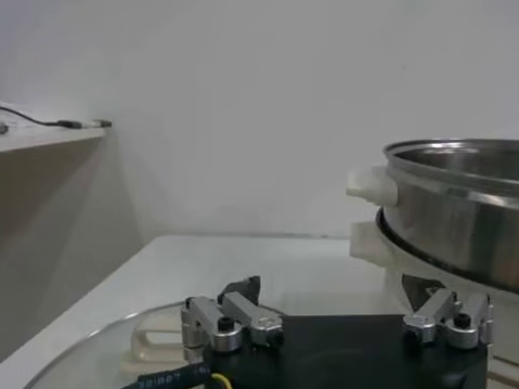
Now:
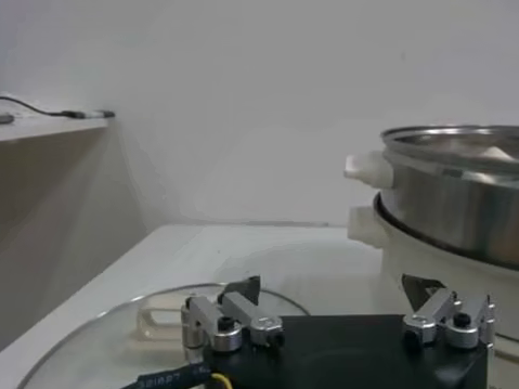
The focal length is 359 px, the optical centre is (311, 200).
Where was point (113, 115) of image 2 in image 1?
[110, 124]
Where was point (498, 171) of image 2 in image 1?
[505, 193]
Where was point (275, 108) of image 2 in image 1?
[274, 119]
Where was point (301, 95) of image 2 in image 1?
[301, 106]
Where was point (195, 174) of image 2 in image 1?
[193, 185]
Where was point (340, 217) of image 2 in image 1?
[340, 229]
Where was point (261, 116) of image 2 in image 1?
[260, 126]
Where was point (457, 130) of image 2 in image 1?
[461, 144]
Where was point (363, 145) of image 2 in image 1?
[365, 159]
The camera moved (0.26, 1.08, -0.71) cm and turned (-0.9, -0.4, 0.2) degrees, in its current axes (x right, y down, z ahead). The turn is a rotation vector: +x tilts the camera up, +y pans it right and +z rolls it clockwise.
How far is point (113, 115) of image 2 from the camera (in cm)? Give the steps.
Same point in image 1: (110, 124)
Lens distortion: small
With the camera's turn undone = (110, 124) rotated by (0.9, 0.4, -0.2) degrees = (112, 119)
Shift in y = 119 − 115 = 4 px, too small to triangulate
Depth by eye ≈ 70.9 cm
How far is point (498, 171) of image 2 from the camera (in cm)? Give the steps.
Same point in image 1: (505, 193)
Lens distortion: small
With the camera's turn undone = (505, 193) rotated by (0.9, 0.4, -0.2) degrees = (508, 187)
Shift in y = 187 − 171 = 16 px
Pixels from centre = 187 − 200 = -13 px
Depth = (focal length × move down − pixels from centre × move ahead) / shift = (359 × 1.08 − (-13) × (-0.71)) / 16 = (387.72 − 9.23) / 16 = 378.49 / 16 = 23.7 cm
